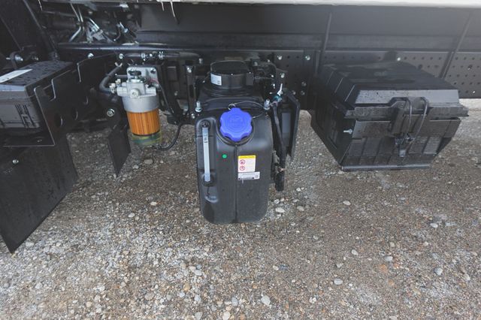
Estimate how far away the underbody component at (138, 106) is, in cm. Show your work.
Opposite edges: (134, 66), (142, 145)
Physical size ≈ 26.4 cm
Apparent size = √((142 − 134)² + (145 − 66)²) = 79 px
Focal length ≈ 270 px
Distance from the camera = focal length × physical size ÷ apparent size = 270 × 26.4 ÷ 79 = 90.2 cm
